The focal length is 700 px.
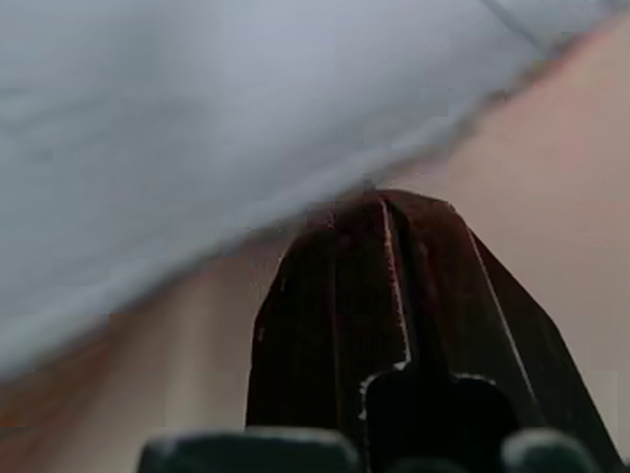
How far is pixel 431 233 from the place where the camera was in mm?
77

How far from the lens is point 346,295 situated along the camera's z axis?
7.0 cm

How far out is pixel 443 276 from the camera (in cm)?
7.2

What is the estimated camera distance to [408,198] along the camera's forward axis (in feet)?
0.273

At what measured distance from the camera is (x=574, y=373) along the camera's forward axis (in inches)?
2.67

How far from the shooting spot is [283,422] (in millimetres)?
62

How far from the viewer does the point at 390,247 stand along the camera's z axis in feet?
0.246

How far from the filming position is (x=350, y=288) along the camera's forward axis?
2.79 inches

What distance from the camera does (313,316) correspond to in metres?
0.069
